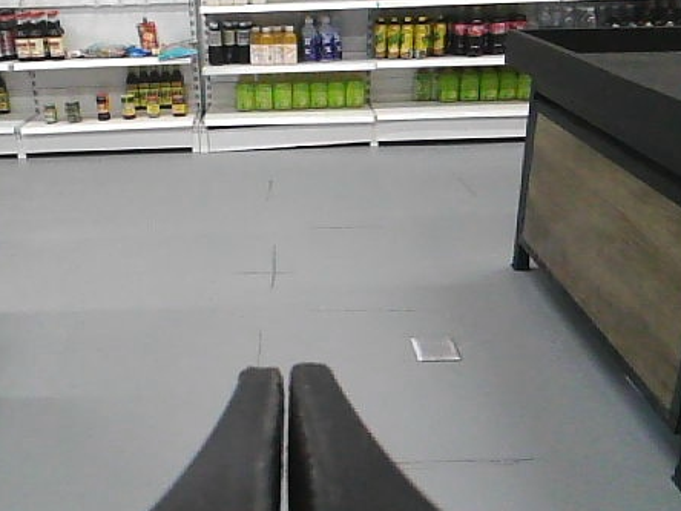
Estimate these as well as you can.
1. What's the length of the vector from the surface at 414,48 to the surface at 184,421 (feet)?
The segment joining the surface at 414,48 and the surface at 184,421 has a length of 9.1 feet.
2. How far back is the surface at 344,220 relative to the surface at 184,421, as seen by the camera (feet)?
Subtracting the depth of the surface at 184,421 from that of the surface at 344,220 gives 4.0 feet.
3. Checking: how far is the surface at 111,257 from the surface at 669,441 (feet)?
Between the surface at 111,257 and the surface at 669,441, the distance is 6.0 feet.
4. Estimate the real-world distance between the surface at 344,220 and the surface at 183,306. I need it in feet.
As the crow flies, the surface at 344,220 to the surface at 183,306 is 2.9 feet.
